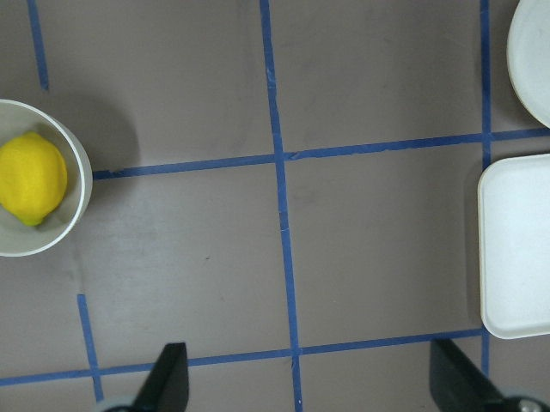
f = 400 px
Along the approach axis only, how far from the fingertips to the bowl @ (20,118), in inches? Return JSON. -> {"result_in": 10.6}
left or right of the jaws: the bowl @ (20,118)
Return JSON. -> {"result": "left"}
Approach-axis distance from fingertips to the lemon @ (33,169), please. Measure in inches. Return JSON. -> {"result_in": 9.3}
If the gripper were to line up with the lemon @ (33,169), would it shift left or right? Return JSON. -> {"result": "left"}
